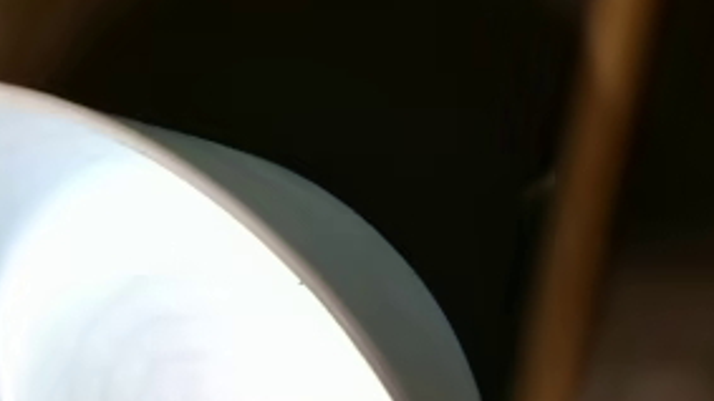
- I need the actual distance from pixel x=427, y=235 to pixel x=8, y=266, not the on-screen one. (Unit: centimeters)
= 6.8
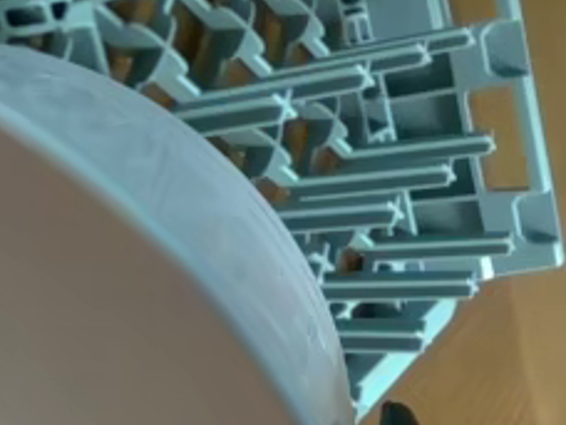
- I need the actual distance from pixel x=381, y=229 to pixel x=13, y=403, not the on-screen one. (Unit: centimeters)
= 34.2
